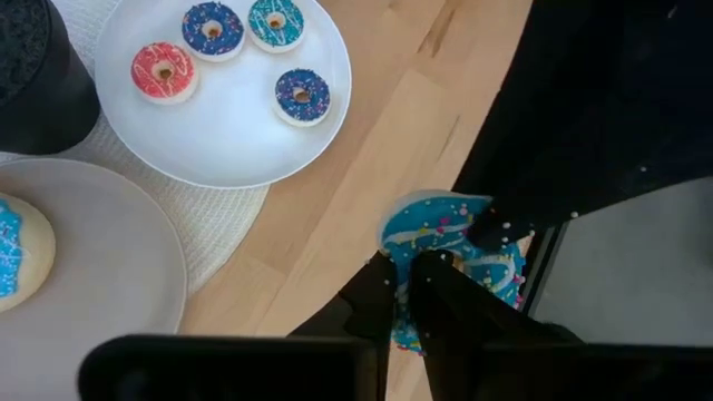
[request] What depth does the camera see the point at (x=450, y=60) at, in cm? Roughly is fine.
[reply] Around 36 cm
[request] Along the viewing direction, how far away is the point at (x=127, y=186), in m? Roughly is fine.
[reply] Around 0.27 m
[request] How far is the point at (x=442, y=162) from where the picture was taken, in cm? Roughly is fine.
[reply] Around 34 cm
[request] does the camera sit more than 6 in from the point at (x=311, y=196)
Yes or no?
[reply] Yes
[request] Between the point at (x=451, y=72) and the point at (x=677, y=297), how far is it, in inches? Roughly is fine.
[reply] Around 64 in
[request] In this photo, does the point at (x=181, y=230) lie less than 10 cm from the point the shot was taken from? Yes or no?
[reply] No
